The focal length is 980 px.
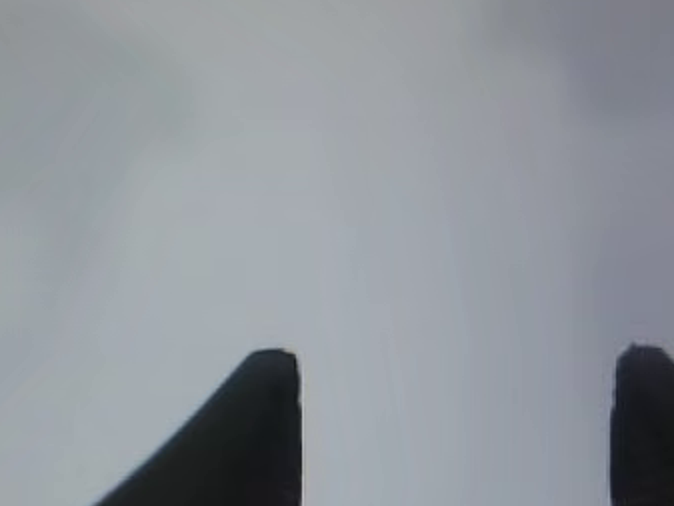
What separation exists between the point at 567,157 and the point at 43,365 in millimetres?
174

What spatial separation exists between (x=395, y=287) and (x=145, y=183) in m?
0.08

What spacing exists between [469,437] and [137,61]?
0.513 ft

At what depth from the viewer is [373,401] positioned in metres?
0.31

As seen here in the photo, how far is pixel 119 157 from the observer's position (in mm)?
314

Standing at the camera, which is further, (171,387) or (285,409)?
(171,387)

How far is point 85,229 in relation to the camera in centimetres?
31.5

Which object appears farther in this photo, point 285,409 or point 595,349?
point 595,349

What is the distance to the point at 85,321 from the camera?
316mm

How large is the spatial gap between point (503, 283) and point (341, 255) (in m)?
0.05

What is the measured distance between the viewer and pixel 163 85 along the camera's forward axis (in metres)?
0.31

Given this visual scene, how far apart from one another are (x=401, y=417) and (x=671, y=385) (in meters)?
0.21

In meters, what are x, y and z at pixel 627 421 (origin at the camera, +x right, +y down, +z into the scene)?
(0.032, 0.019, 0.108)

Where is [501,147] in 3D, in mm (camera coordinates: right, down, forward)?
(52, -33, 306)

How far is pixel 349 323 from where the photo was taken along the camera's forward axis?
310mm

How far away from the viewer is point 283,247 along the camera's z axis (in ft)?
1.02

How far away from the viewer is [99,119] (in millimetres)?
314

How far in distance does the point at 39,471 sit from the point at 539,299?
6.32 inches

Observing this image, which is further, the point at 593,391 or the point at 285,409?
the point at 593,391

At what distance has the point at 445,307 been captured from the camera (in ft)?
1.01

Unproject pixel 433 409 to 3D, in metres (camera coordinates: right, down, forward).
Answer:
(0.030, 0.048, 0.309)
